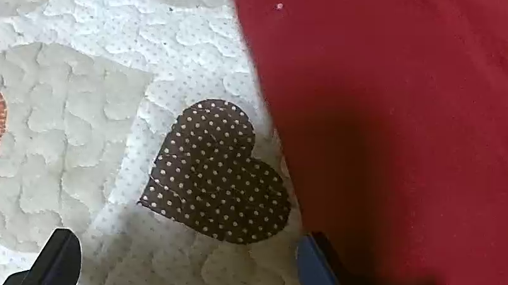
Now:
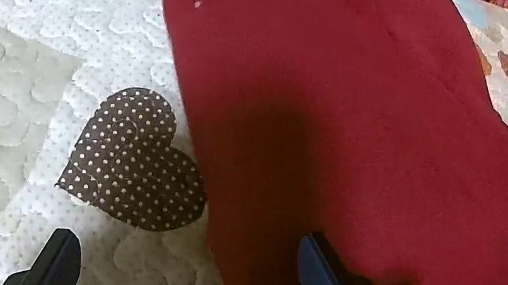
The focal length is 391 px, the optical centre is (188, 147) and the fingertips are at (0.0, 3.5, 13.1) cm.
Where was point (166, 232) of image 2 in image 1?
[253, 244]
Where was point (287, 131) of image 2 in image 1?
[365, 132]
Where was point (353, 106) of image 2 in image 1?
[424, 103]
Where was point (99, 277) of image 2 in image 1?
out of view
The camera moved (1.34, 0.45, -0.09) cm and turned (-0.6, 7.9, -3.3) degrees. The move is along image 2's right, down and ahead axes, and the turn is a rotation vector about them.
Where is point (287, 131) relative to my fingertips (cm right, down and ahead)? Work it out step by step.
Match in image 1: (365, 132)
Lens distortion: too large to triangulate
Depth by eye ≈ 15.5 cm
Right of the camera = (x - centre x) · depth / focal length = (287 - 188) · 15.5 / 391 = 3.9 cm
Down from the camera = (y - centre y) · depth / focal length = (131 - 147) · 15.5 / 391 = -0.6 cm
Offset = (right, down, depth) - fingertips = (3.9, -0.6, 15.5) - (0.0, 3.5, 13.1) = (3.9, -4.1, 2.4) cm
Would the fingertips close on that exact spot? no
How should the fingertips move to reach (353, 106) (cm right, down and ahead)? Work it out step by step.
Match in image 1: (424, 103)
Lens distortion: too large to triangulate
Depth by eye ≈ 15.6 cm
Right of the camera ≈ 7.1 cm
Down from the camera ≈ -1.7 cm
Offset = (right, down, depth) - fingertips = (7.1, -1.7, 15.6) - (0.0, 3.5, 13.1) = (7.1, -5.2, 2.5) cm
Would the fingertips close on that exact spot? no
